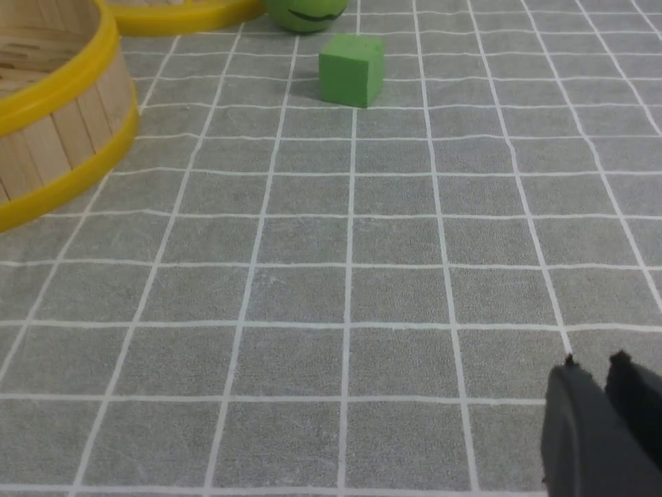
From where the picture was taken, the point at (172, 241) is about 33.5 cm away.
From where the picture was taken, the point at (39, 28) is about 46.6 cm away.
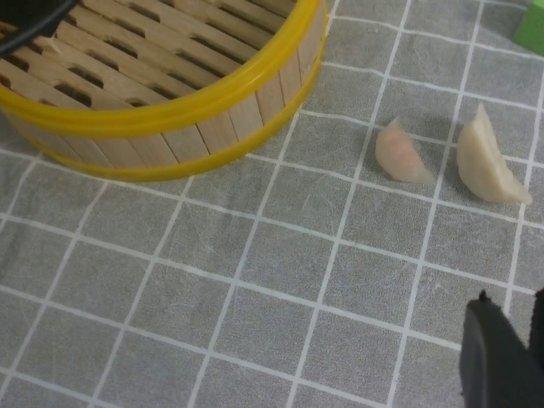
From where the picture was taken, the point at (191, 259) is about 30.1 cm away.
From where the picture was taken, the point at (447, 383) is about 25.8 cm away.
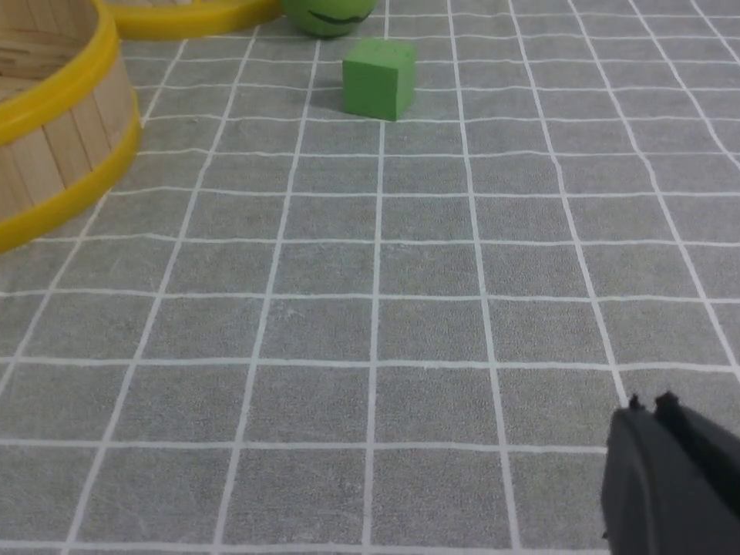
From where the picture was taken, the point at (554, 427) is about 26.1 cm away.
From where the picture was taken, the point at (701, 196) is about 37.1 cm away.
